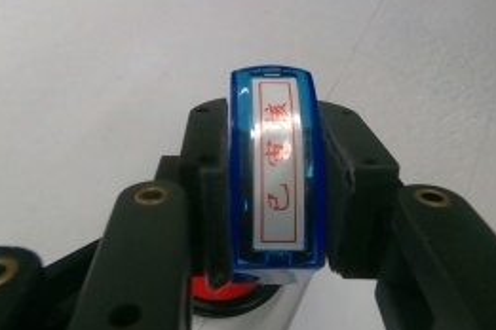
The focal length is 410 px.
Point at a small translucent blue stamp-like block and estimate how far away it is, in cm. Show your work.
Position in the image: (276, 128)
Edge pixels: (277, 67), (277, 283)
Span in pixels = 283 - 67 = 216 px
Real span ~ 5.7 cm
Depth = focal length * real span / span in pixels = 410 * 5.7 / 216 = 10.8 cm
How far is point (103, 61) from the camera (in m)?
0.228
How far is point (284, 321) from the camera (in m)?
0.182
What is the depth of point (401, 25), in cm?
27.0
